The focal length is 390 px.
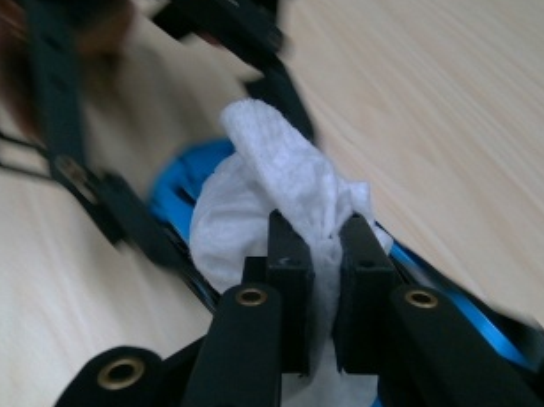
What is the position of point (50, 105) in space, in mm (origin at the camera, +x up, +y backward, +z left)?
(26, -102, 59)

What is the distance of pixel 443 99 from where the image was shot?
0.222 m

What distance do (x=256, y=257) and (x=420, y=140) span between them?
0.483 feet

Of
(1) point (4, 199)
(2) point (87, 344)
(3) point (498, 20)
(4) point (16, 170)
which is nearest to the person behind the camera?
(4) point (16, 170)

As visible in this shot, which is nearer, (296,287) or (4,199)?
(296,287)

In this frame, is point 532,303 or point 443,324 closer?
point 443,324

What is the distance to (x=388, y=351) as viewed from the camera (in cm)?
7.1

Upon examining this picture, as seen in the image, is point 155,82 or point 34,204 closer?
point 34,204

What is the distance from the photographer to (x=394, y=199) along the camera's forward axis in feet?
0.586

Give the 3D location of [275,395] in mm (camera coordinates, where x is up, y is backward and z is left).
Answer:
(-24, -48, 0)

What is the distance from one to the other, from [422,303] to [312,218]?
3.1cm

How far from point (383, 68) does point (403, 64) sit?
0.014m

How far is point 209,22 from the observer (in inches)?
5.33

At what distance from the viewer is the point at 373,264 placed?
7.4cm

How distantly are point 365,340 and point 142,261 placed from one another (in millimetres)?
99

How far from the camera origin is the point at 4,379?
0.120 meters

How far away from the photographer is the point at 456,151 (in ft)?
0.659

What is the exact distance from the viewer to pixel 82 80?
0.635 ft

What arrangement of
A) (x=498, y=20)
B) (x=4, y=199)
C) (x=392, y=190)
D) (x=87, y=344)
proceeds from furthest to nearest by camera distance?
(x=498, y=20)
(x=392, y=190)
(x=4, y=199)
(x=87, y=344)

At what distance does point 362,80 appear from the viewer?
0.727ft

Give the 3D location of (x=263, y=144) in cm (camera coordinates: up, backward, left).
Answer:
(1.5, -9.7, 0.2)

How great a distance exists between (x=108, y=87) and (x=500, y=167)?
0.204 meters
